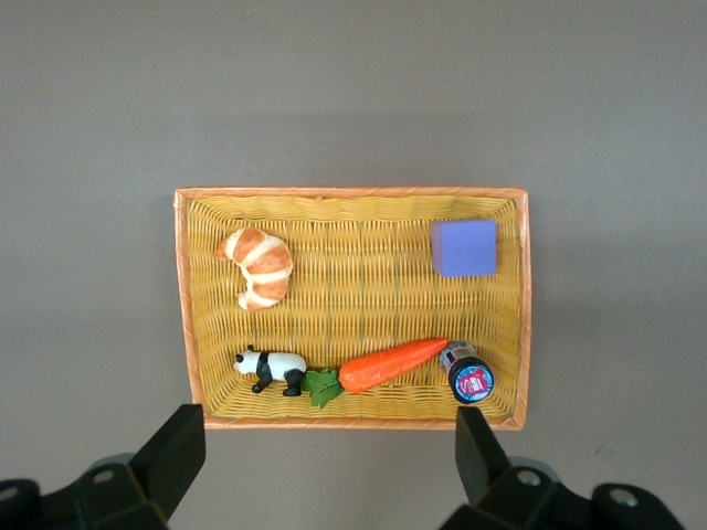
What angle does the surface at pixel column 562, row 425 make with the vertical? 90°.
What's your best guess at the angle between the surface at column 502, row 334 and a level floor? 67°.
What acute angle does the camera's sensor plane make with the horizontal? 7°.
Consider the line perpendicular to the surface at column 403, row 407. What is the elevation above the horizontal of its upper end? 11°.
